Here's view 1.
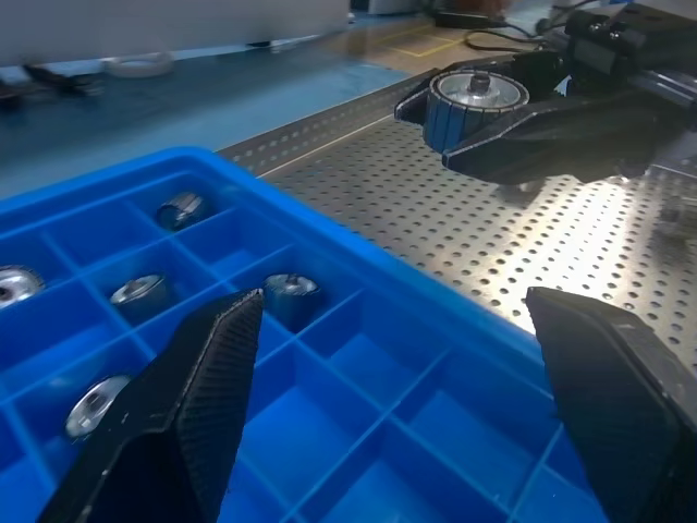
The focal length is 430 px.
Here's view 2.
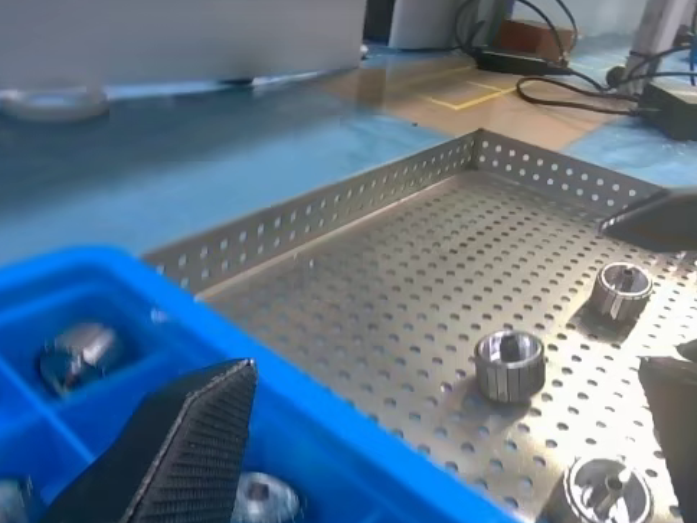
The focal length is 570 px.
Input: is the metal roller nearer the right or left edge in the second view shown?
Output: right
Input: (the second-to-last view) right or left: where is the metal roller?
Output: right
